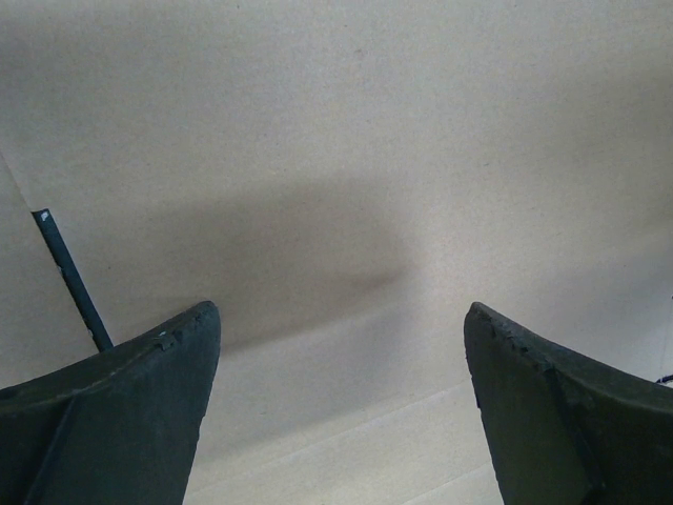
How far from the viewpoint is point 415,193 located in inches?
6.31

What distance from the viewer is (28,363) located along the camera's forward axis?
0.448 feet

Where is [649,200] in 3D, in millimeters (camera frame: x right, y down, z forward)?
(142, -24, 201)

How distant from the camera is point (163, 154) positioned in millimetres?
129

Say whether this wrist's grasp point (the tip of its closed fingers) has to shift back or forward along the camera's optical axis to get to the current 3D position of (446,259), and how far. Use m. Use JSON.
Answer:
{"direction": "forward", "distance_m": 0.026}

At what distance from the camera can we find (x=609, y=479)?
0.216 ft

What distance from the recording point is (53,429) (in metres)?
0.07

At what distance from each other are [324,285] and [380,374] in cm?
4.9

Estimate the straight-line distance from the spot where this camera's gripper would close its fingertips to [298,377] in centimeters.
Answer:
3.9

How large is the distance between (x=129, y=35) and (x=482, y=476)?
0.797 ft

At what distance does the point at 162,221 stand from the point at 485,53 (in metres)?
0.12

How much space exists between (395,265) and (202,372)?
77 millimetres

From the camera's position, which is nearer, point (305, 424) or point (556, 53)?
point (556, 53)

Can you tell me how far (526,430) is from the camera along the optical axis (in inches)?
3.79

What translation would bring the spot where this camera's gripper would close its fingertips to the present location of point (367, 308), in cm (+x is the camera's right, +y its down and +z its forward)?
(1.0, 0.2, 2.1)

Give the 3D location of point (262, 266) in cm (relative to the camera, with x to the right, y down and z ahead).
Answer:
(-2.4, 0.5, 15.1)

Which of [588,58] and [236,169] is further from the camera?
[588,58]

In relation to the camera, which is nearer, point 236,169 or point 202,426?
point 236,169

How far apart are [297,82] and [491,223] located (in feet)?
0.30

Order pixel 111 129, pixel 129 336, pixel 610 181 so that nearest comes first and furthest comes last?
pixel 111 129, pixel 129 336, pixel 610 181

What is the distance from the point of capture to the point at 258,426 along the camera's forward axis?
0.17 meters

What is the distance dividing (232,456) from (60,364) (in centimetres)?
7.1

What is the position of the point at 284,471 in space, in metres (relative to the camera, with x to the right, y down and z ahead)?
(-0.021, 0.090, 0.185)

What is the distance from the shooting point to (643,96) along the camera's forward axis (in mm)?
179

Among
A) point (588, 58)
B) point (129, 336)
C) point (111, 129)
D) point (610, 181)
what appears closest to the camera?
point (111, 129)

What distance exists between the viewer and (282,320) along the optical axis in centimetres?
16.0

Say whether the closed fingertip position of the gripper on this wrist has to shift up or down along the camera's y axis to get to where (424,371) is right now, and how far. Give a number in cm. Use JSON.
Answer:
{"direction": "down", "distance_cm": 3.2}
